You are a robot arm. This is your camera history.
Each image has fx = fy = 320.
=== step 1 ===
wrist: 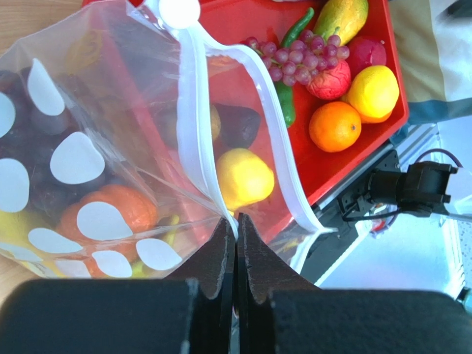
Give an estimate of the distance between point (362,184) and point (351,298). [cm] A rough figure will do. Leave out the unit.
60
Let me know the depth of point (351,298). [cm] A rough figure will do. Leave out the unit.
3
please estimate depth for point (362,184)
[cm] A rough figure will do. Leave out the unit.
59
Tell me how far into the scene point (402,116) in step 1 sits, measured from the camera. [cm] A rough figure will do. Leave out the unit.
52
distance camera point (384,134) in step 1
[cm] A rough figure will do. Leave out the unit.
50
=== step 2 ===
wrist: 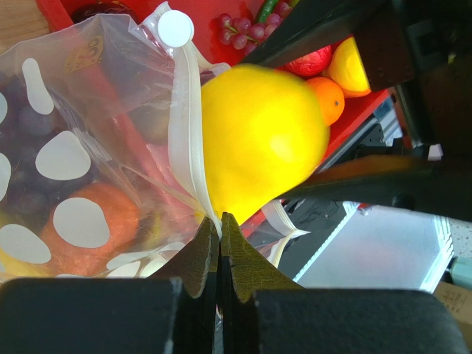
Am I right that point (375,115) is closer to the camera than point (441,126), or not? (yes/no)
No.
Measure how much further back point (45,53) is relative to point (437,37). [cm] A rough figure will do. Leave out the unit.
3
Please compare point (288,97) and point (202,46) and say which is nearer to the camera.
point (288,97)
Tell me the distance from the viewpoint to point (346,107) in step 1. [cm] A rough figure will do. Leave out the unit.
46
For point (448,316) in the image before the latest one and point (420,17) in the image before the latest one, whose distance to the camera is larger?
point (420,17) in the image before the latest one
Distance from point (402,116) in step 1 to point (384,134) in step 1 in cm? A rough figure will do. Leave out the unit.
6
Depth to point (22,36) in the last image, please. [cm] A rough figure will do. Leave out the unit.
28
